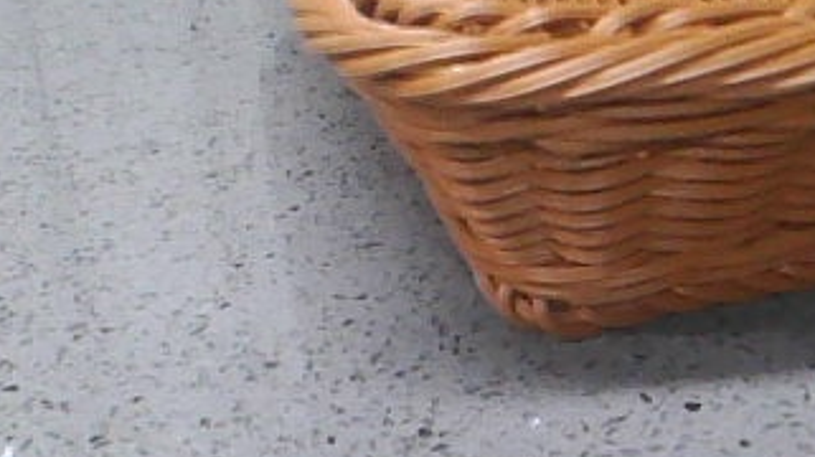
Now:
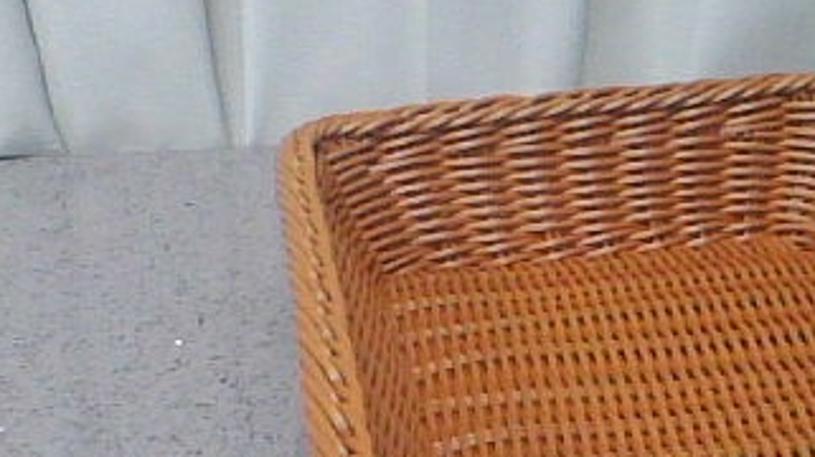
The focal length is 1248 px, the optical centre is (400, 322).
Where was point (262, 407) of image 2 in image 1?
out of view
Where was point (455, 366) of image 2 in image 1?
out of view
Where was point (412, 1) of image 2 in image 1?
out of view
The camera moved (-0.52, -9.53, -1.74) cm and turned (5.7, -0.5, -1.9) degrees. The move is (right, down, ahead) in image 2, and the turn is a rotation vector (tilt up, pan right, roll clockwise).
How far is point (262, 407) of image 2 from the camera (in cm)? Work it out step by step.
Match in image 1: out of view, so can't triangulate
Estimated depth ≈ 41.5 cm
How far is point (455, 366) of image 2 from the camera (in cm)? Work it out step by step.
Match in image 1: out of view, so can't triangulate
Estimated depth ≈ 41.1 cm
